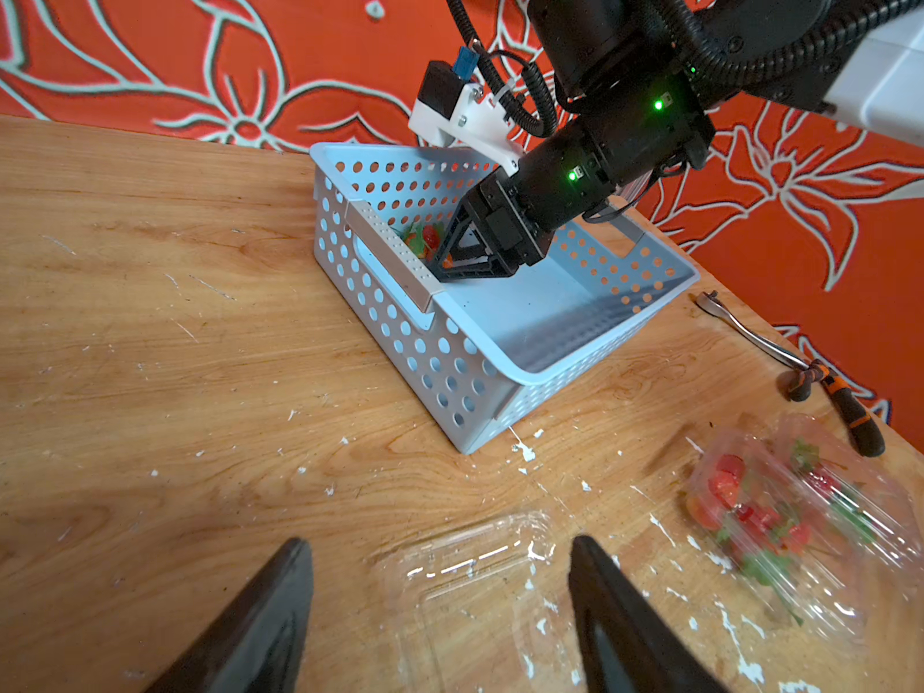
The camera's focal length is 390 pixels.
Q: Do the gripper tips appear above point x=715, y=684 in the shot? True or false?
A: True.
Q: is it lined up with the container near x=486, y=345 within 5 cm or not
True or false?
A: True
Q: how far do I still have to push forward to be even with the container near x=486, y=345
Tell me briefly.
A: 10.2 cm.
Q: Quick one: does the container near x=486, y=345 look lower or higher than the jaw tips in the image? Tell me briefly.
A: In the image, the container near x=486, y=345 appears higher than the jaw tips.
